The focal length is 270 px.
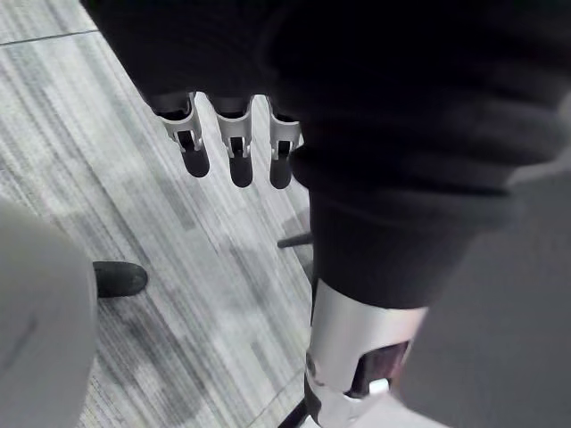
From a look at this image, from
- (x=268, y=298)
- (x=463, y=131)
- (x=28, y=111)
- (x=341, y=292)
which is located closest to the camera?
(x=463, y=131)

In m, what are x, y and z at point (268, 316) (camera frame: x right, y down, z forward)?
(-0.065, 0.248, 0.716)

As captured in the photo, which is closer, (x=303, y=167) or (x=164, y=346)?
(x=303, y=167)

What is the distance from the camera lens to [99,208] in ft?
1.734

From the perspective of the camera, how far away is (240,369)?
2.165ft

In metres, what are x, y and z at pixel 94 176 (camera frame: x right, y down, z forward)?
(-0.389, -0.091, 0.528)

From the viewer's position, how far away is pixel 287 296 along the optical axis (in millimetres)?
756

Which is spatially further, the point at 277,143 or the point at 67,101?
the point at 67,101

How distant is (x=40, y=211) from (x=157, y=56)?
0.582m

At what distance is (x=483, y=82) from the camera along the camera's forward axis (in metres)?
0.045

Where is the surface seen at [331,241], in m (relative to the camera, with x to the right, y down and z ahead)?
(0.010, 0.005, 0.069)

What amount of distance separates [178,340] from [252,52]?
65.0 cm

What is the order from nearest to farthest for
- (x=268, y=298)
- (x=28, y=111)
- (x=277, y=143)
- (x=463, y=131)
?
(x=463, y=131) < (x=277, y=143) < (x=28, y=111) < (x=268, y=298)

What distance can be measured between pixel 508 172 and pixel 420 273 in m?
0.028

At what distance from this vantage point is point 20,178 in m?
0.467

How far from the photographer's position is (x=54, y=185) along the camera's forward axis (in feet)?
1.617

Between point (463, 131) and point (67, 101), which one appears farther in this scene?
point (67, 101)

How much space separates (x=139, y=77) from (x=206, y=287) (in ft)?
1.978

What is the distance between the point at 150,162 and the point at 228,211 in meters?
0.202

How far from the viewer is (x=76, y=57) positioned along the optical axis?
20.80 inches

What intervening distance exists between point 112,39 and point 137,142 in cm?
59.3

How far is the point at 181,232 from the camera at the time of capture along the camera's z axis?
0.611m

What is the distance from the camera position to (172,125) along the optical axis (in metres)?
0.139
